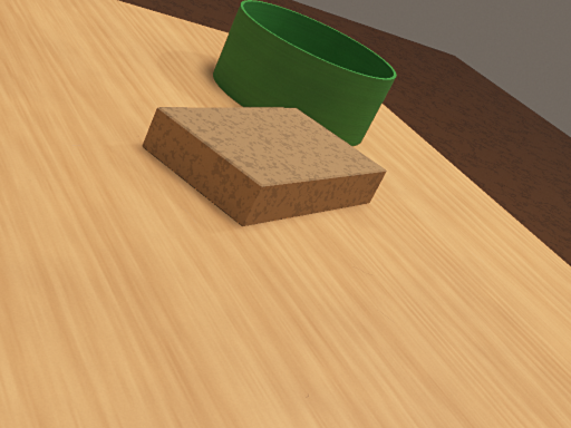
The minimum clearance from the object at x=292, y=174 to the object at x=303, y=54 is 2.2 cm.
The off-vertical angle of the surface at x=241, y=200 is 0 degrees.
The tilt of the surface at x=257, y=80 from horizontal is 89 degrees.
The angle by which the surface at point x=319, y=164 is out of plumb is 90 degrees.
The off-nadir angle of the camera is 68 degrees.
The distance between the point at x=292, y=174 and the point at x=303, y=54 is 13.0 cm.
